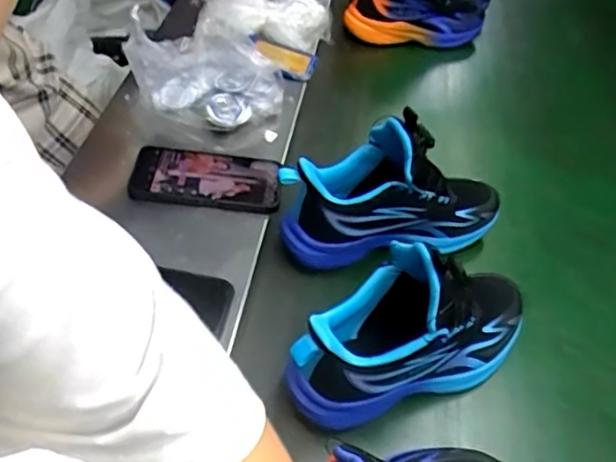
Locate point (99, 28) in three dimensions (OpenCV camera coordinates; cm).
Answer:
(-54.8, -53.3, 161.9)

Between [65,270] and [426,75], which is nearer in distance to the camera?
[65,270]

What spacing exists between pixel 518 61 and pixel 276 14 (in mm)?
391

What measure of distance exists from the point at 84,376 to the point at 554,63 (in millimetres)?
919

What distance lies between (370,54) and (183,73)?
33.8 cm

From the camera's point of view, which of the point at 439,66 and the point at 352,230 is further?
the point at 439,66

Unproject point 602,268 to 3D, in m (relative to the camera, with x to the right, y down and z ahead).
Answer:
(0.341, 0.043, 0.712)

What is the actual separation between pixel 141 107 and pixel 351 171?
30.7cm

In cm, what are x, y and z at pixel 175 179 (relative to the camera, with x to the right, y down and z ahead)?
(-15.2, -5.9, 70.4)

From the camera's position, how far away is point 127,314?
0.239 meters

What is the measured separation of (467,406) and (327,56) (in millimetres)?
610

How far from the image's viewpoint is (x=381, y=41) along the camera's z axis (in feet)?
3.413

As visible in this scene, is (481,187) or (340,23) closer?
(481,187)

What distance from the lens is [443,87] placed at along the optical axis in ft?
3.328

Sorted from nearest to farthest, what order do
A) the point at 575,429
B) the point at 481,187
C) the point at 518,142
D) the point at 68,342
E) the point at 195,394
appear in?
the point at 68,342
the point at 195,394
the point at 575,429
the point at 481,187
the point at 518,142

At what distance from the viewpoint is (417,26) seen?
102.6 cm

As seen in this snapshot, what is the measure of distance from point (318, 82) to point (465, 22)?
282 millimetres

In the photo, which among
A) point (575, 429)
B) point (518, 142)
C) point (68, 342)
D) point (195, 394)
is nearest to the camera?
point (68, 342)

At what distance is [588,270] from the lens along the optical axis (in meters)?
0.710

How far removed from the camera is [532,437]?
56.7 centimetres

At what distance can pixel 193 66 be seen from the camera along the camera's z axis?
83.8cm

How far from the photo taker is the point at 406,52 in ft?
3.345

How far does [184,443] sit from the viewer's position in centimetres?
23.9
